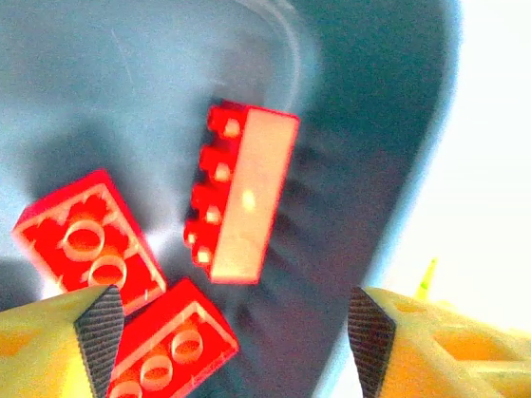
The left/right gap between the gripper fingers and the red lego near (245,161) measures 0.3cm right.
Looking down the gripper's axis, the fingertips are behind the red lego near (245,161) by 4.6cm.
